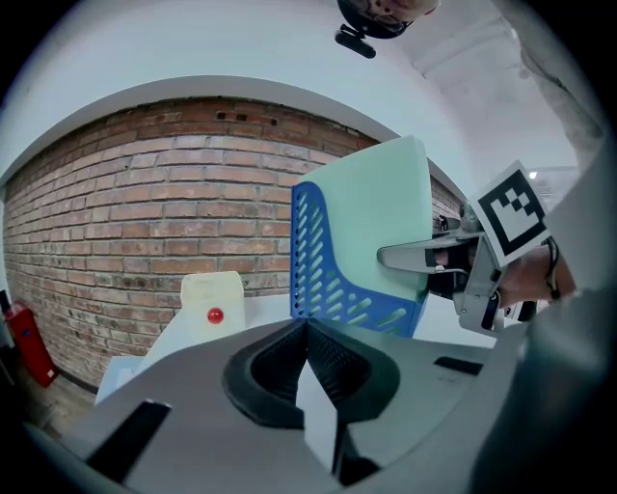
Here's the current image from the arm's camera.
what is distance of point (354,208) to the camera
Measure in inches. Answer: 8.1 in
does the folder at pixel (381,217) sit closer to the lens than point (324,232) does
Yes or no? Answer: yes
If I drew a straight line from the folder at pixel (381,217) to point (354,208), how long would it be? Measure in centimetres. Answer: 4.4 cm
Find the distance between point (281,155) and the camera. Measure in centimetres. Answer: 45.7 cm
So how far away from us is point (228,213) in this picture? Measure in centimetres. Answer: 41.2 cm
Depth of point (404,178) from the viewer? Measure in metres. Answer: 0.149 m
